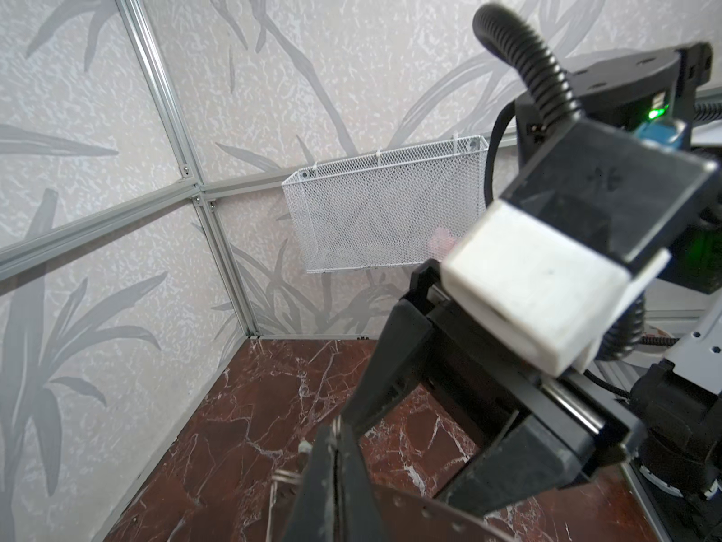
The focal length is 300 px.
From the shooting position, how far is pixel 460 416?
164 mm

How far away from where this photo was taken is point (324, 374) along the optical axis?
642 millimetres

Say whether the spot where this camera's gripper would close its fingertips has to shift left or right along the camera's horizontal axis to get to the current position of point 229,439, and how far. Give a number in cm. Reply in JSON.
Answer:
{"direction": "left", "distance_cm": 23.4}

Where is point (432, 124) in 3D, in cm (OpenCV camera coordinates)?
(12.8, -25.1, 57.1)

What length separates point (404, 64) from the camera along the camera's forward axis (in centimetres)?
53.7

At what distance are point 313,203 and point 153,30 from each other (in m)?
0.444

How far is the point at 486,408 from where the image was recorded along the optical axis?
0.142 meters

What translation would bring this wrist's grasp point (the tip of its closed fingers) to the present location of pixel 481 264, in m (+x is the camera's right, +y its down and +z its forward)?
(0.036, -0.052, -0.022)

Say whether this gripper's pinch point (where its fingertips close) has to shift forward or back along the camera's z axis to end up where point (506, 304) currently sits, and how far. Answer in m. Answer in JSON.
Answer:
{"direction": "back", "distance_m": 0.026}

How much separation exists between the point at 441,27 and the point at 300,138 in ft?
0.988

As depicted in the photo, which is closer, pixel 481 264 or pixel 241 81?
pixel 481 264

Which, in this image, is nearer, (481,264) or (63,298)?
(481,264)

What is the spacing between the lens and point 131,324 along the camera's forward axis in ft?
1.732

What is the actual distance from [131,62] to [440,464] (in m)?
0.855

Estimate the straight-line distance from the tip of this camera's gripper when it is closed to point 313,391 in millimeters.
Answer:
550

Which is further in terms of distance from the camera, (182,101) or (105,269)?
(182,101)

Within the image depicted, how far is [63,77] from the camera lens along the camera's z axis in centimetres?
44.0

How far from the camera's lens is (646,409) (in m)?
0.358

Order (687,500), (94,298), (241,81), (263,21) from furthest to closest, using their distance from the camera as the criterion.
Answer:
(241,81) > (263,21) > (94,298) > (687,500)

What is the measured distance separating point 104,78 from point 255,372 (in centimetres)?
60.2

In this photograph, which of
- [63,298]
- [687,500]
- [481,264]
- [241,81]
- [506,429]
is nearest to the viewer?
[481,264]

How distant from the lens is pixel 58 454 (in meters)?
0.408

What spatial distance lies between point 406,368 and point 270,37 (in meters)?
0.630

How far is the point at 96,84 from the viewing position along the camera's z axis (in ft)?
1.595

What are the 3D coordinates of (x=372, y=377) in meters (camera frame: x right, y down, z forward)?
(0.004, 0.044, 0.135)

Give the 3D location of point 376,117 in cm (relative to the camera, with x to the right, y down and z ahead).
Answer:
(2.7, -27.2, 58.0)

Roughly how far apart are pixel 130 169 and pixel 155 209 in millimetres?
83
